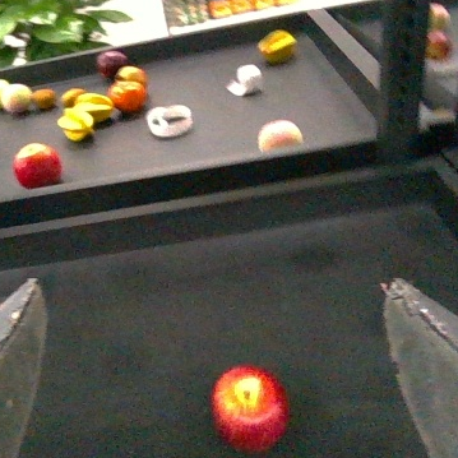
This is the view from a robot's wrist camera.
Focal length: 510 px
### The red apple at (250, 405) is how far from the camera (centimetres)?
Approx. 50.6 cm.

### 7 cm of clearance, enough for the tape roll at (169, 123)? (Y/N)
N.

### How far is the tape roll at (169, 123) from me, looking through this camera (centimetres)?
Approx. 109.9 cm.

